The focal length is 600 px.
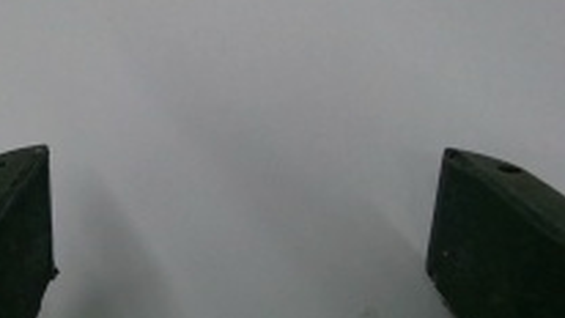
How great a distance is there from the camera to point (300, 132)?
0.127m

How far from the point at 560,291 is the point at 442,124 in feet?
0.208

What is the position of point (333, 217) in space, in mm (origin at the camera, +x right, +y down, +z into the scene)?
(9, 11, 117)

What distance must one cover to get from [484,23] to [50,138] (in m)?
0.100

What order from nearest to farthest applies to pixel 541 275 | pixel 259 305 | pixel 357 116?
pixel 541 275, pixel 259 305, pixel 357 116

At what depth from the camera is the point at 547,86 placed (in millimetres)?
134

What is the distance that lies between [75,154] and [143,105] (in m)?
0.019

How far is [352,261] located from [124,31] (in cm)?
7.6

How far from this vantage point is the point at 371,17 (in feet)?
0.467

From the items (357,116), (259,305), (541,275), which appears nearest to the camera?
(541,275)

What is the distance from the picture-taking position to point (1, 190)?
0.074 m

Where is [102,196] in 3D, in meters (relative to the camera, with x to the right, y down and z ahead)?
(-0.037, 0.008, 0.118)

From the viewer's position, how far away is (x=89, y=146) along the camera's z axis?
12.4cm

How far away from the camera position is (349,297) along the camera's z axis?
0.110m

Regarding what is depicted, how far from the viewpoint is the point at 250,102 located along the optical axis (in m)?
0.130

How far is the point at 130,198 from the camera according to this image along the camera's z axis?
4.65 inches

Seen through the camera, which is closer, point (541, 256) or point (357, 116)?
point (541, 256)

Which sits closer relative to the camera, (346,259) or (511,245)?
(511,245)

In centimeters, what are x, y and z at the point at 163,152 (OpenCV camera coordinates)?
(-2.5, -0.1, 12.3)

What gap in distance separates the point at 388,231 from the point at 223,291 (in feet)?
0.107

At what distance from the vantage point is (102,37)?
0.455ft

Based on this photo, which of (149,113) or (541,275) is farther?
(149,113)
